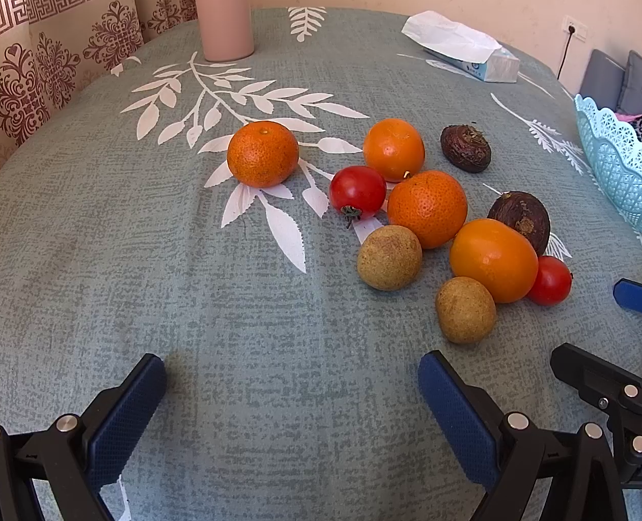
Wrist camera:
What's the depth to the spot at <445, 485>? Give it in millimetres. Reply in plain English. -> Along the camera's viewing axis, the spot at <445, 485> is 84mm out.
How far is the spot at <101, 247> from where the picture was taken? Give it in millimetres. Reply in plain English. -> Relative to the camera, the spot at <101, 247> sits at a depth of 136mm.
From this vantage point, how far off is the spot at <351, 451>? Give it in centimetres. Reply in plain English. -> Along the camera's viewing axis, the spot at <351, 451> is 9.3cm out.
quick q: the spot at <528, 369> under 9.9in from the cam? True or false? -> True
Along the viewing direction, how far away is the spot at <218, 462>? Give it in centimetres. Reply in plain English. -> The spot at <218, 462> sits 8.7cm from the camera.
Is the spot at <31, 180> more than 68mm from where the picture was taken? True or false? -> True
